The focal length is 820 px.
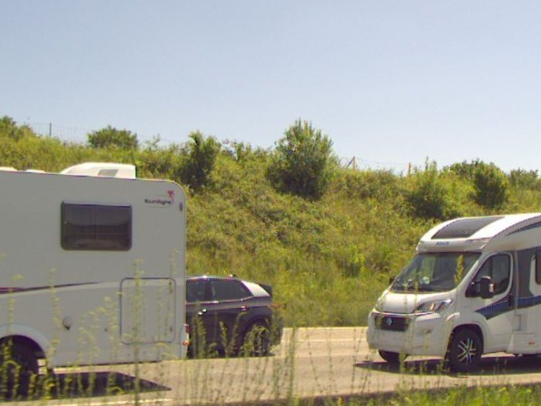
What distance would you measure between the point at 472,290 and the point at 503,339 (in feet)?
3.82

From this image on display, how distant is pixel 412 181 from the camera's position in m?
40.9

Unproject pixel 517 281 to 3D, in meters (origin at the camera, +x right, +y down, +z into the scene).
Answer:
(4.41, 1.36, 14.63)

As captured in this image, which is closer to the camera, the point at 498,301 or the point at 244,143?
the point at 498,301

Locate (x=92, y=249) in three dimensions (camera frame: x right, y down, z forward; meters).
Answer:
(-2.31, 0.58, 10.51)

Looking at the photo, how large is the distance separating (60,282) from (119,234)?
40.1 inches

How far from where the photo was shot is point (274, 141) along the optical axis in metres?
39.2

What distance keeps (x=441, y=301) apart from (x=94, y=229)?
6357 mm

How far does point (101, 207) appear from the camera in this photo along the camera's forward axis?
10684 mm

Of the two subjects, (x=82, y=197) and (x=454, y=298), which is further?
(x=454, y=298)

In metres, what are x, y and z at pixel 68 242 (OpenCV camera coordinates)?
(-2.58, 0.49, 10.33)

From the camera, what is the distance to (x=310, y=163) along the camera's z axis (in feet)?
128

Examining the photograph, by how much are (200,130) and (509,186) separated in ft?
65.8

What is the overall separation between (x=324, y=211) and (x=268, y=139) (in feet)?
25.4

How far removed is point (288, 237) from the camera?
34.1m

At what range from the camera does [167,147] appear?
120 feet

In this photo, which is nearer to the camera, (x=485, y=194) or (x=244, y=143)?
(x=244, y=143)

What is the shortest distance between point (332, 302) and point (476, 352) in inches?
546

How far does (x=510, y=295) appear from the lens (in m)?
14.5

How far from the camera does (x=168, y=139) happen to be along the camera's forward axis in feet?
119

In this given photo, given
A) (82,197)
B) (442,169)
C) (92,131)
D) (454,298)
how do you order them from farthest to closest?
(442,169) → (92,131) → (454,298) → (82,197)

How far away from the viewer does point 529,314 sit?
14637 millimetres

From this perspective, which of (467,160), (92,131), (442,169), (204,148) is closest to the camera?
(204,148)
